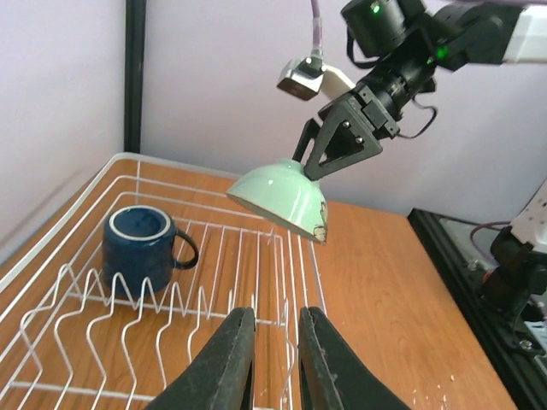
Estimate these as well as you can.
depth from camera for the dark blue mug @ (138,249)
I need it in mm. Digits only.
379
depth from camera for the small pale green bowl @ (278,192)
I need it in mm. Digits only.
318
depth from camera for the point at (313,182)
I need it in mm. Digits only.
346
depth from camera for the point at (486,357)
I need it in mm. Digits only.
512
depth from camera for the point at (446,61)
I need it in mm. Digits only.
355
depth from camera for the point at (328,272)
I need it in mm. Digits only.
581
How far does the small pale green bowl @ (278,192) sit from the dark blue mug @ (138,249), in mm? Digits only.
180
